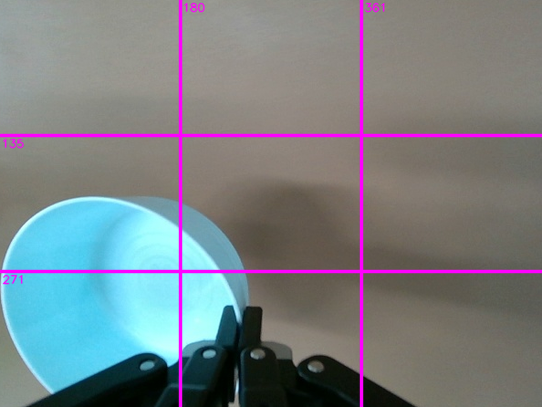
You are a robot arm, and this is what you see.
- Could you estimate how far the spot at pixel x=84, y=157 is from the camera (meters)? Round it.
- 0.30 m
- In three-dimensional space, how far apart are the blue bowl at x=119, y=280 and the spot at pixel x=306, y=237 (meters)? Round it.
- 0.13 m
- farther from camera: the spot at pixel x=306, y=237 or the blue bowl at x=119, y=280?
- the spot at pixel x=306, y=237
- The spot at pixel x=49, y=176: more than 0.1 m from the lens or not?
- yes
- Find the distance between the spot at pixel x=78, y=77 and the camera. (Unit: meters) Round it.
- 0.27 m
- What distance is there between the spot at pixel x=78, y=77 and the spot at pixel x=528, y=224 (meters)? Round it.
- 0.33 m
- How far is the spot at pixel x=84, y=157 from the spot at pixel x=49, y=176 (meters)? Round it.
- 0.05 m
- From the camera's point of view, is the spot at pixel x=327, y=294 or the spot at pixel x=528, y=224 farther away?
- the spot at pixel x=327, y=294
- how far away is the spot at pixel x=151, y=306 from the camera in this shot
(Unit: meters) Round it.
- 0.20 m
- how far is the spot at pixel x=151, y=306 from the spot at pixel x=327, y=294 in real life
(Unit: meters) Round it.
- 0.13 m
